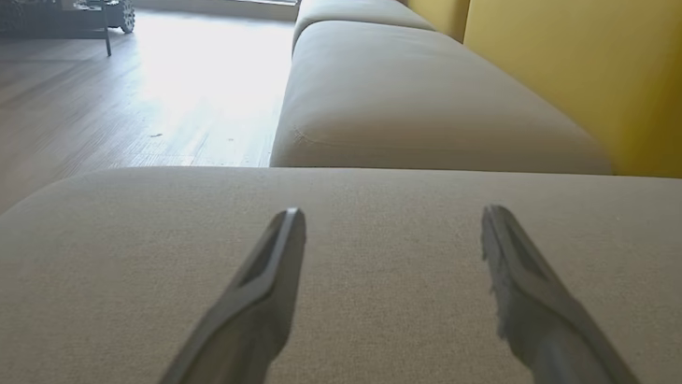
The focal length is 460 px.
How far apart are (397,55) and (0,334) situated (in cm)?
97.7

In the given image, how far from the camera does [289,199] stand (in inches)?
17.68

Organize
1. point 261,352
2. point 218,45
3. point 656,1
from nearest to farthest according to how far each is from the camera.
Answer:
point 261,352 → point 656,1 → point 218,45

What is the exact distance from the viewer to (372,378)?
27.2 cm

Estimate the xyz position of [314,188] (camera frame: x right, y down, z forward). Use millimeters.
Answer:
(-26, -4, 472)

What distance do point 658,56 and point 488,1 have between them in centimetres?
80.1

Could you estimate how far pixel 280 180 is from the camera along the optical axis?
0.485 m

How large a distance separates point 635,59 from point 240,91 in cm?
151.4

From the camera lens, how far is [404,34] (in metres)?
1.372

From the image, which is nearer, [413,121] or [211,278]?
[211,278]

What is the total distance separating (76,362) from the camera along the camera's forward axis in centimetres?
28.3

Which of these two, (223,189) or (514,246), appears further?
(223,189)

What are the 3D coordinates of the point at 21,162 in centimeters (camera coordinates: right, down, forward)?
(-84.7, -8.2, 128.5)

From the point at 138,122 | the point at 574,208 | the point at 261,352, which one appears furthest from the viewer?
the point at 138,122

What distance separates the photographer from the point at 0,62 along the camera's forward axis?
6.694 feet

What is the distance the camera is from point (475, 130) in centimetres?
72.9

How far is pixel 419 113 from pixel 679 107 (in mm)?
418

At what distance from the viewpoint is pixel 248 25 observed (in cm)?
305.5

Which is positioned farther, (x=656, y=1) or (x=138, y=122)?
(x=138, y=122)

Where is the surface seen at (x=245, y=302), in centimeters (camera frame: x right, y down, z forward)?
(-1.5, 1.8, 7.9)

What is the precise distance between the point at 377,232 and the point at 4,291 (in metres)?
0.272

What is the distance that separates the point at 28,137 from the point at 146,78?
2.093ft

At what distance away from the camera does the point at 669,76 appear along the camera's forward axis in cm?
66.6
